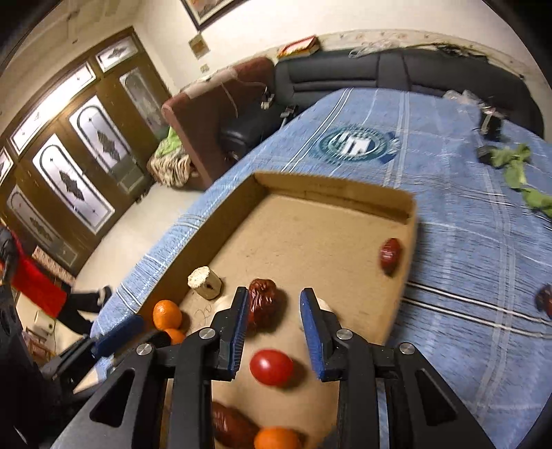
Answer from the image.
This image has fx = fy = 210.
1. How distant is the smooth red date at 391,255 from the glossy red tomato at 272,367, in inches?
Around 5.0 in.
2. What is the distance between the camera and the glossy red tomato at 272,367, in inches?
Looks like 5.0 in.
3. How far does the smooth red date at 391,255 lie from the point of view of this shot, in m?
Around 0.156 m.
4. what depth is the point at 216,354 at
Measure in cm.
Estimated at 7.1 cm.
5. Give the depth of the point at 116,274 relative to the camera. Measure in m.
1.765 m or so.
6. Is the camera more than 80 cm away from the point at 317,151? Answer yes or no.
no
